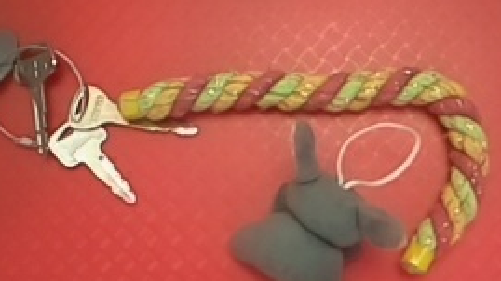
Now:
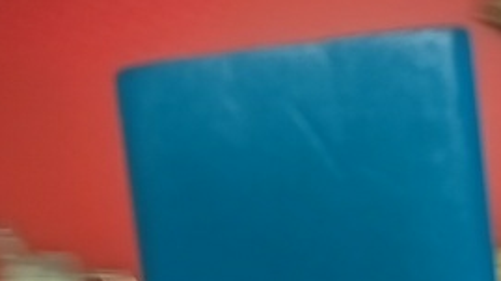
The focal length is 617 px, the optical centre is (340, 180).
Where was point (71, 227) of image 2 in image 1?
[17, 16]
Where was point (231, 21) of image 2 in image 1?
out of view
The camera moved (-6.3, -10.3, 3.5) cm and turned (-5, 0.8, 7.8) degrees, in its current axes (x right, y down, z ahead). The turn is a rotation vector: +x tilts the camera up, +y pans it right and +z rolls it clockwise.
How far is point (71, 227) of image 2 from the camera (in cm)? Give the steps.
Same point in image 1: (17, 16)
Lens distortion: too large to triangulate
Depth ~ 25.0 cm
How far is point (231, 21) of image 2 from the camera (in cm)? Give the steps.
Same point in image 1: out of view, so can't triangulate
Depth ~ 25.3 cm
